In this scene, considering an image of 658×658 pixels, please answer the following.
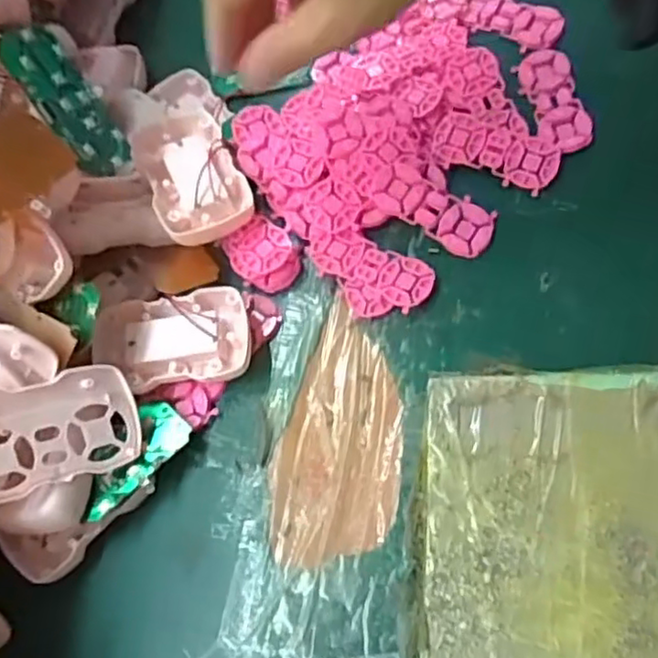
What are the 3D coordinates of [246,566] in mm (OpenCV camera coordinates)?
(-44, 127, 335)

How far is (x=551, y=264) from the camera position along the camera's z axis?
366mm

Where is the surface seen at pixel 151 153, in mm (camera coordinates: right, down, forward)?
(-106, -104, 423)

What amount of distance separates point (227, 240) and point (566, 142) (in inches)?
8.27

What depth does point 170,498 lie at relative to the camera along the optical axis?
363mm

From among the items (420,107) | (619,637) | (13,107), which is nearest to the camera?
(619,637)

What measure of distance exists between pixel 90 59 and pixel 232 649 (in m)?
0.391

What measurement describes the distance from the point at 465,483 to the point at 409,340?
0.318 feet

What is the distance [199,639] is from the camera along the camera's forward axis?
1.076 ft

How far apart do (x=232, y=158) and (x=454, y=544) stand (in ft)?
0.865

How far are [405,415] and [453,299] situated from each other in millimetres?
72

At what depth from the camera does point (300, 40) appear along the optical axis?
0.303m

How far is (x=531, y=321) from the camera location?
1.152ft

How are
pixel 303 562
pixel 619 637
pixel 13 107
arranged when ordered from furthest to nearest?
1. pixel 13 107
2. pixel 303 562
3. pixel 619 637

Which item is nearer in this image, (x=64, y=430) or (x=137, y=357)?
(x=64, y=430)

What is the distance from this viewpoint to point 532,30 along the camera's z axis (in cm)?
43.6

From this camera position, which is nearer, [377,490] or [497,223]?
[377,490]

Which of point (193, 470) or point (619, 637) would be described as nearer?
point (619, 637)

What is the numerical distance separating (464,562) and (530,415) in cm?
7.9

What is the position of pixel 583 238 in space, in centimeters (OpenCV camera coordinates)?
(14.6, -5.1, 37.0)

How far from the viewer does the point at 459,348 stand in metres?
0.354

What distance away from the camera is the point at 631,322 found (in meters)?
0.343

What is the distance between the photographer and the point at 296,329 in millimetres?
387
